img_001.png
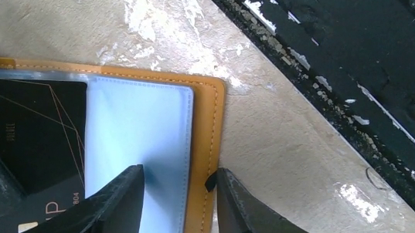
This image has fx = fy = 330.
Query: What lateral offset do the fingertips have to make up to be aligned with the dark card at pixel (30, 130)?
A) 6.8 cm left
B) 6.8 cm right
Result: A
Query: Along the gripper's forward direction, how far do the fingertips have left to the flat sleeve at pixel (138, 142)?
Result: 1.6 cm
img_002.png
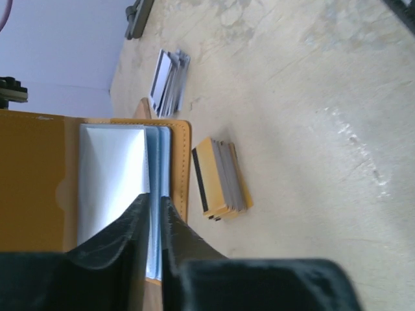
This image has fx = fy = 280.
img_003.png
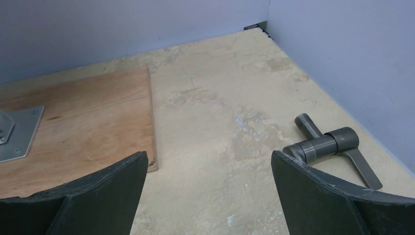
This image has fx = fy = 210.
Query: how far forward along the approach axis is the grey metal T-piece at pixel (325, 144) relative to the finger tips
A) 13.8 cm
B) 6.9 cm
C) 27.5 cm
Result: B
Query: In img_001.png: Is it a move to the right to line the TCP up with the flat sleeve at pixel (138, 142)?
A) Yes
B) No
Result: B
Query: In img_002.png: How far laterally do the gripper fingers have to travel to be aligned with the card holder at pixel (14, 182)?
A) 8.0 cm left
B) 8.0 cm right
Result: A
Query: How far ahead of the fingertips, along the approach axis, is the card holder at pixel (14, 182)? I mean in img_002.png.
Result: 1.4 cm
